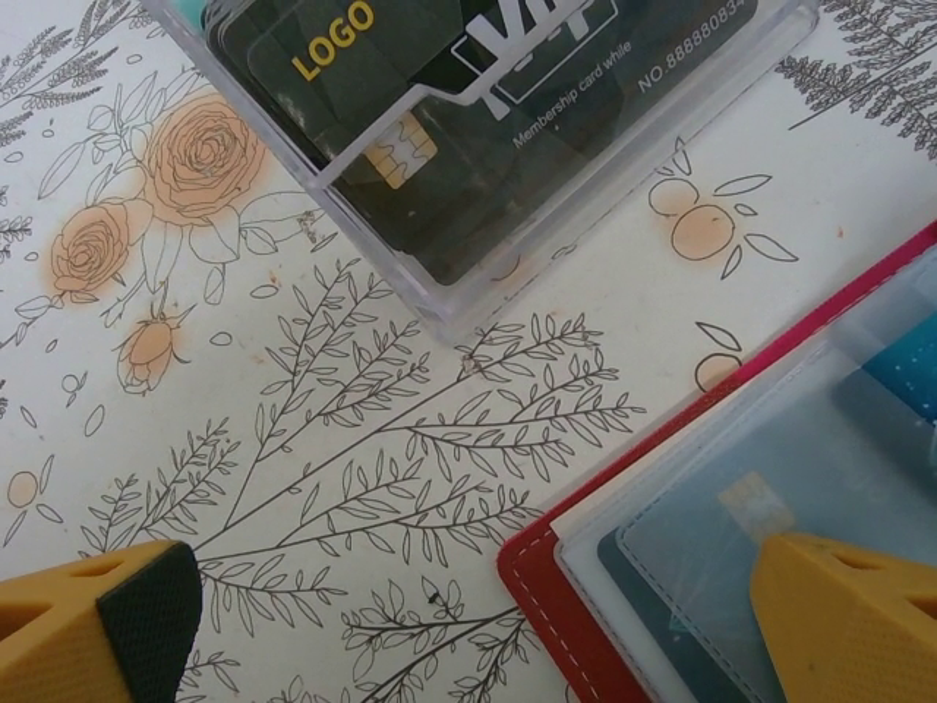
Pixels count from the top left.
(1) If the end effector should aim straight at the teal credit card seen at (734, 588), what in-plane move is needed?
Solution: right: 1.7in; down: 0.2in
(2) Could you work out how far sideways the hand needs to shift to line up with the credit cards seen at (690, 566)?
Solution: right: 1.5in
